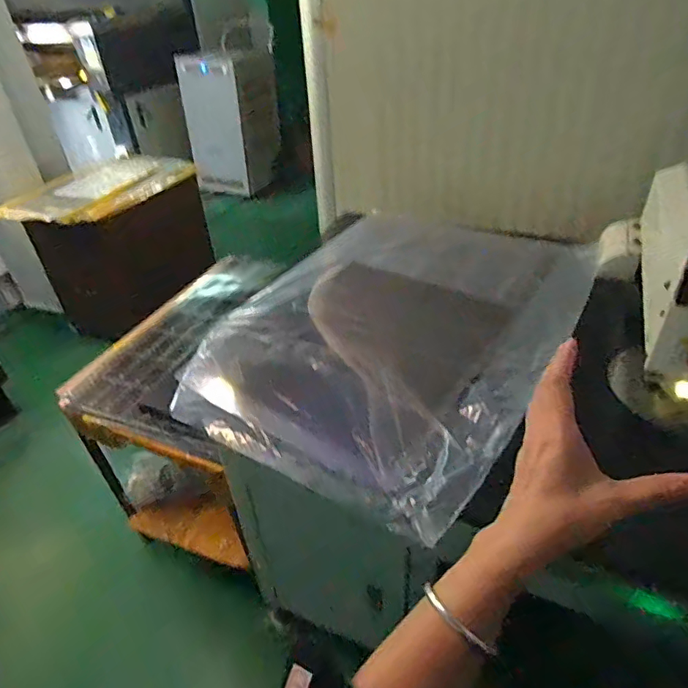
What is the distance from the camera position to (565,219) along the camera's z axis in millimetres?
1223

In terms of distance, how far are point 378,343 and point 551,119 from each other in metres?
0.776

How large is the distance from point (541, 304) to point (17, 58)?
2.305 m

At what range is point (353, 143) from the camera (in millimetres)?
1263

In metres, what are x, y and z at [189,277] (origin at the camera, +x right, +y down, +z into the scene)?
(-0.663, -0.287, 2.107)

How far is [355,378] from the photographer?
0.682m

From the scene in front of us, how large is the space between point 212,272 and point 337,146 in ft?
1.927

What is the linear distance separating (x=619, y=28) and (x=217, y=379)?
99.5cm

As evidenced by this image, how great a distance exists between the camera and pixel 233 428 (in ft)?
2.076

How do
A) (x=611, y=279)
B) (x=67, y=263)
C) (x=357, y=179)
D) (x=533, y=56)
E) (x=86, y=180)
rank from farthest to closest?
(x=86, y=180) > (x=67, y=263) > (x=357, y=179) > (x=533, y=56) > (x=611, y=279)

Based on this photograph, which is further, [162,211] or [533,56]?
[162,211]

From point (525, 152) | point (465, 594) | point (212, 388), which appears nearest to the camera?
point (465, 594)

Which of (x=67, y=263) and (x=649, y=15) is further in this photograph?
(x=67, y=263)

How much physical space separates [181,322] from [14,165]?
49.23 inches

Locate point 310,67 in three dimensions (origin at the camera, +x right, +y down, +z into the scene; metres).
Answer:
(-0.080, -0.668, 1.189)

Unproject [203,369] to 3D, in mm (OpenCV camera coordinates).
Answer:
(-205, 38, 720)

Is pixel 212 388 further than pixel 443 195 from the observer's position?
No

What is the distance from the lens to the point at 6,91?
1.851 metres

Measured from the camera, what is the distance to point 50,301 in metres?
2.220

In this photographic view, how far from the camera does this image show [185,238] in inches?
83.18

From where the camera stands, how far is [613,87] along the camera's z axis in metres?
1.019

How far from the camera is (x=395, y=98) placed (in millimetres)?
1181

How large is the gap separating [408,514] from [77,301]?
194.1cm
